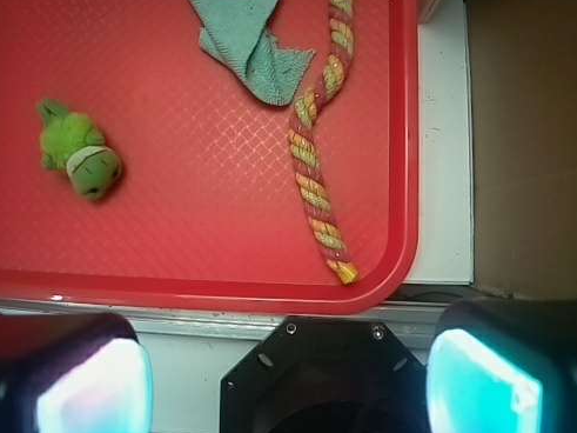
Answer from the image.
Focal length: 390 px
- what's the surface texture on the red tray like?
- fine crosshatched, diamond-like pattern
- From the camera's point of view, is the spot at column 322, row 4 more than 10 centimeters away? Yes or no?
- Yes.
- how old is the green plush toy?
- can't tell from a photo
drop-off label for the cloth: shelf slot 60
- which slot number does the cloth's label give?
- slot 60
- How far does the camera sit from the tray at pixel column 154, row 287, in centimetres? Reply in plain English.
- Maybe 26.5 centimeters.
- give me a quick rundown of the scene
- A red tray holds a small green plush toy, a teal cloth and a multicolored twisted rope. The tray sits on a white surface with a brown area off to the right. Two glowing gripper fingers and a black plate show at the bottom edge.
